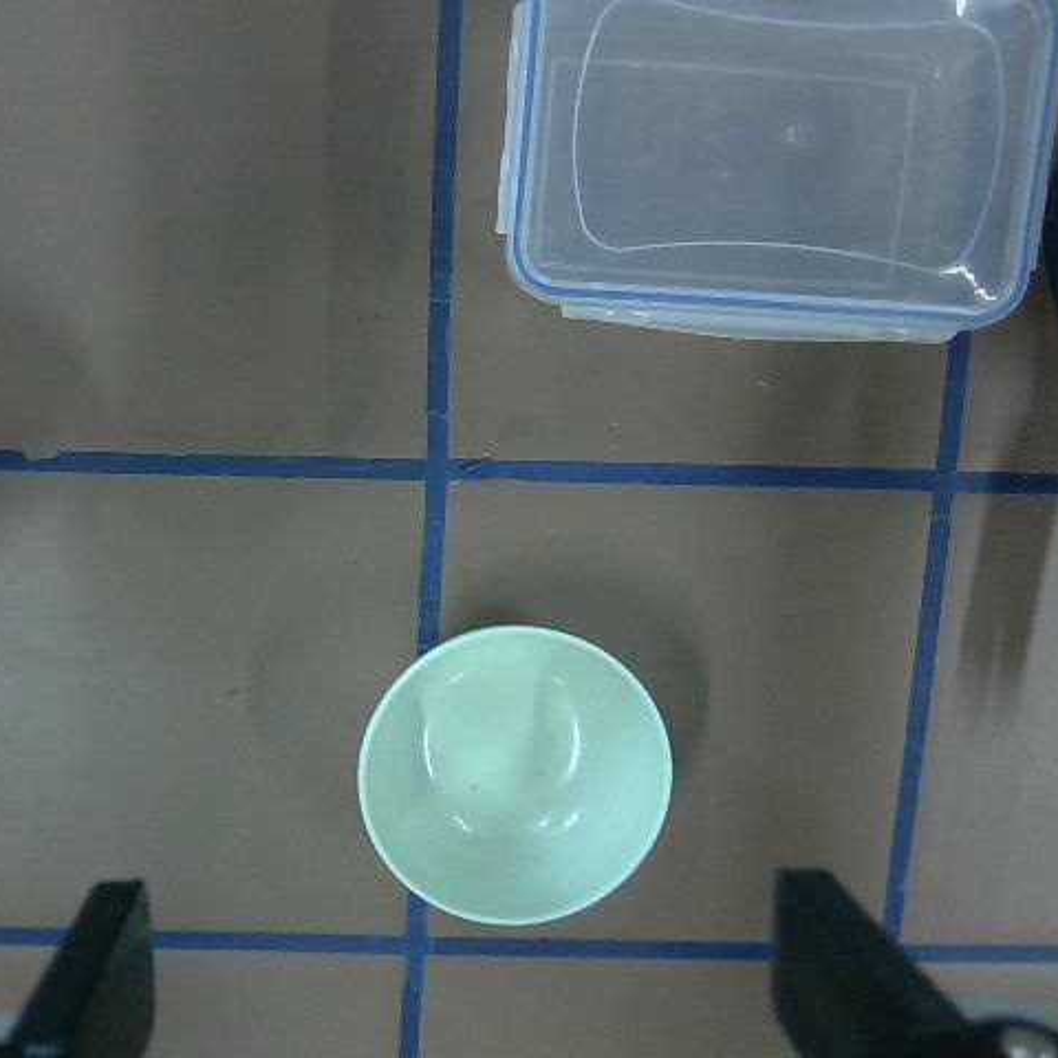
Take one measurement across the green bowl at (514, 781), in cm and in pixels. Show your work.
Physical size ≈ 13.5 cm
Edge pixels: (406, 884), (623, 668)
Size in pixels = √((623 − 406)² + (884 − 668)²) = 306 px
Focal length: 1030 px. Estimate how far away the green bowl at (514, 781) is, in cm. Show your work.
Depth = focal length × physical size / size in pixels = 1030 × 13.5 / 306 = 45.4 cm
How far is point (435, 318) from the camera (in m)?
0.467
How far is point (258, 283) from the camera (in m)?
0.465
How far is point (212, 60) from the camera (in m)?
0.450
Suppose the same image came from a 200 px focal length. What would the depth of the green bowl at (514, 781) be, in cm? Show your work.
Depth = focal length × physical size / size in pixels = 200 × 13.5 / 306 = 8.8 cm
